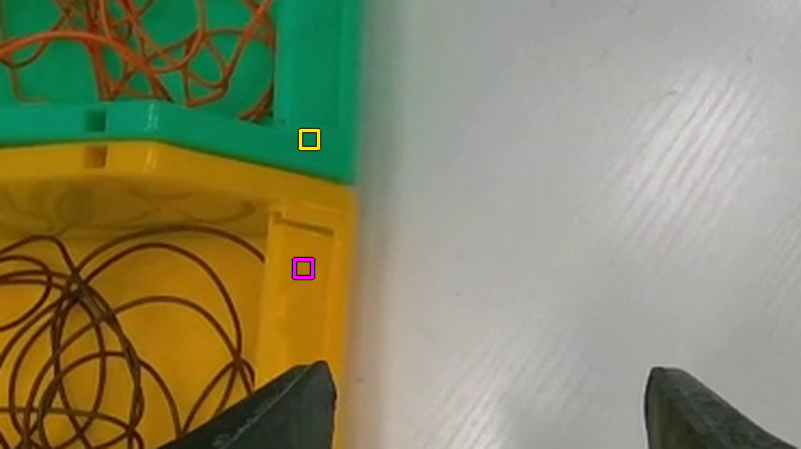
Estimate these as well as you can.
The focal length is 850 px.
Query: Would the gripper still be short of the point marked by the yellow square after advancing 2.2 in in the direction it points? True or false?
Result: true
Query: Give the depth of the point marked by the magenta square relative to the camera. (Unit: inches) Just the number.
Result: 10.0
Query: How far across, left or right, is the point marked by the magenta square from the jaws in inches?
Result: left 2.3
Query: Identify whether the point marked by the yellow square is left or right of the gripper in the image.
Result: left
